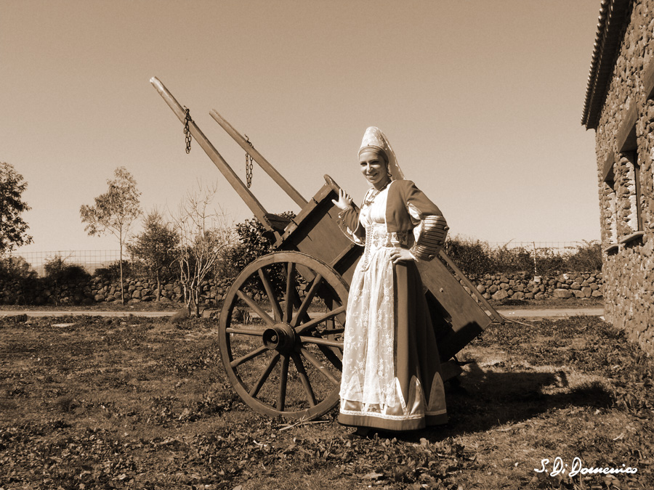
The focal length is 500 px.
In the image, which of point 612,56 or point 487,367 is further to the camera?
point 612,56

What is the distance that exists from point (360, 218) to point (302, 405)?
2107mm

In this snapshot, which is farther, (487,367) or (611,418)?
(487,367)

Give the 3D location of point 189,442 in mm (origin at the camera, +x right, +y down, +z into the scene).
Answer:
(-1068, 1533, 3916)

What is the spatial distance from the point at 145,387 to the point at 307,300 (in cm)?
316

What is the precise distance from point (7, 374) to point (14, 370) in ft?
1.28

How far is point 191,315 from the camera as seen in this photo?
14852 millimetres

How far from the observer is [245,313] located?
1434cm

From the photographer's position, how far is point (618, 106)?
8.10m

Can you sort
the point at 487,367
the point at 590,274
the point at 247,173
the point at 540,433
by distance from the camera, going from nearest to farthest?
the point at 540,433, the point at 247,173, the point at 487,367, the point at 590,274

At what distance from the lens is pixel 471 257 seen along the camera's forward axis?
19641 mm

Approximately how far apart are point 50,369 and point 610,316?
398 inches

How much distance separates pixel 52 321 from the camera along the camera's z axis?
13984mm

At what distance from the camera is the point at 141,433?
4316 mm

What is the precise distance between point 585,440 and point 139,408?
411 centimetres

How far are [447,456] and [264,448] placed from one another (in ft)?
4.11

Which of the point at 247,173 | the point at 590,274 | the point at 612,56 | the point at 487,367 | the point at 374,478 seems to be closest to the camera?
the point at 374,478

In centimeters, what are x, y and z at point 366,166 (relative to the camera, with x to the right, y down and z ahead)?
(30, -59, 378)

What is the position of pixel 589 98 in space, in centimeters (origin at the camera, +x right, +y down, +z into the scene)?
(526, -294, 1010)

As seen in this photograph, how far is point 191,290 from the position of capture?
1538cm

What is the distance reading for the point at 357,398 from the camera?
11.7 feet

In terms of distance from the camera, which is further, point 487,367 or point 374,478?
point 487,367

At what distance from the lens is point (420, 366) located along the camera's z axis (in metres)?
3.54
